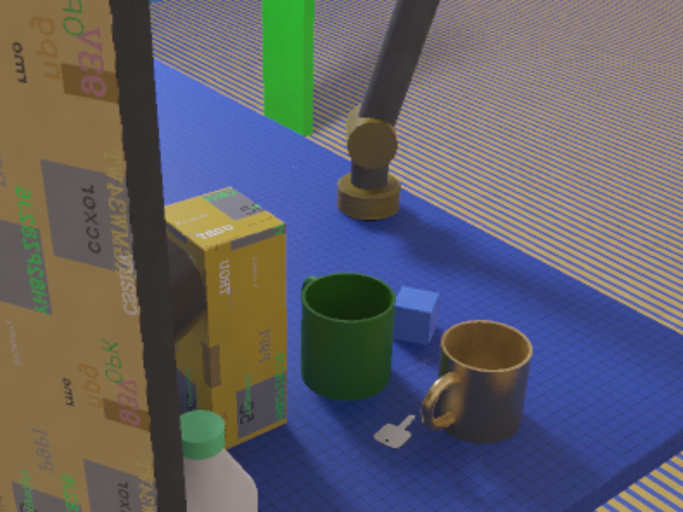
Query: So how far is the box at pixel [236, 312] from pixel [395, 16]? Answer in inches. Leave out the unit.
Result: 18.3
Query: Distance between the block at pixel [415, 315] and pixel [355, 170] please
Answer in inches. Leave out the unit.
Result: 11.0
Query: Which is further into the scene, the block at pixel [415, 315] or pixel [206, 319]?
Result: block at pixel [415, 315]
Query: Kindly provide the distance between pixel [357, 118] and pixel [372, 170]. Answer in inches. Leave out the unit.
Result: 2.5
Query: Tell me which of the box at pixel [236, 312] and pixel [66, 364] is more distant from the lens.
Result: box at pixel [236, 312]
Query: Is the distance from the camera to pixel [306, 345] smaller than the distance from the camera to pixel [395, 16]?
Result: Yep.
Query: How far apart are pixel [306, 345] and pixel [206, 319] in real space, point to point? Answer in inches. Leave out the unit.
Result: 6.0
Query: How far into the scene is pixel [372, 170], counting from the camera? Answer in inches. Leave out the unit.
Result: 47.1
